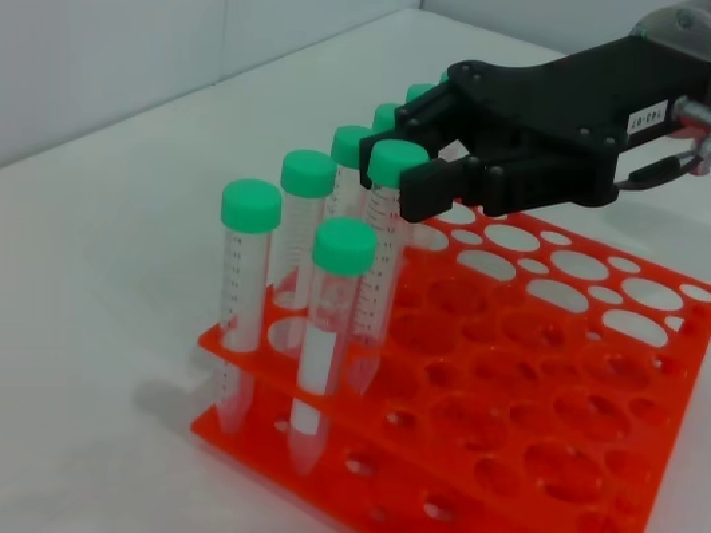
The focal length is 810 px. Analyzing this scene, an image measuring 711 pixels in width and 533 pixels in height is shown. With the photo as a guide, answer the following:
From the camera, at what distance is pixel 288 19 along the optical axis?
0.720 metres

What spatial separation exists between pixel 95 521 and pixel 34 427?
53mm

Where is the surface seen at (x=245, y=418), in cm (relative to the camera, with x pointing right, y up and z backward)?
(-4.4, -6.1, -32.4)

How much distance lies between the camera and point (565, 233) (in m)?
0.457

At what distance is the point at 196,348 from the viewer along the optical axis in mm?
376

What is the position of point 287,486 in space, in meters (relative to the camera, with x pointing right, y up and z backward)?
(-0.026, -0.084, -0.312)

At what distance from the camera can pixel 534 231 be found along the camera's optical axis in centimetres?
45.7

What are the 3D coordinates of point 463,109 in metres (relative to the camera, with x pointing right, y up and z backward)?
(0.042, 0.062, -0.322)

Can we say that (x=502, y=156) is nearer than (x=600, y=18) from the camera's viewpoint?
Yes

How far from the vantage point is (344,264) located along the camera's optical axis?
26.2cm

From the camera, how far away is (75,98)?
519 millimetres

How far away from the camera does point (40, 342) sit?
0.361 m

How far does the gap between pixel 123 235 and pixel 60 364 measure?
0.368 feet

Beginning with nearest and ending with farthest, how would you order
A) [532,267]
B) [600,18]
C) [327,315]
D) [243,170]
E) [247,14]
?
[327,315]
[532,267]
[243,170]
[247,14]
[600,18]

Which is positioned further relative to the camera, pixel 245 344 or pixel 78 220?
pixel 78 220

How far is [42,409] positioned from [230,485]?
84 millimetres

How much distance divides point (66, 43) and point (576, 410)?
0.364 metres

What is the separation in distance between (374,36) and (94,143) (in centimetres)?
39.2

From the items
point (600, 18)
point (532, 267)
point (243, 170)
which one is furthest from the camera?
point (600, 18)

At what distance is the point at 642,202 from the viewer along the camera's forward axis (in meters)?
0.604

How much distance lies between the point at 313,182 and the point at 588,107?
0.106m

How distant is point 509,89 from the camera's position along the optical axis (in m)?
0.318

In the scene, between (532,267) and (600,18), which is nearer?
(532,267)
